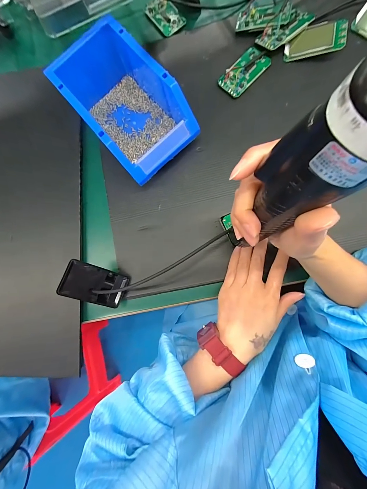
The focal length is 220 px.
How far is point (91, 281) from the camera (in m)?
0.291
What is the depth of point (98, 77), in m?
0.260
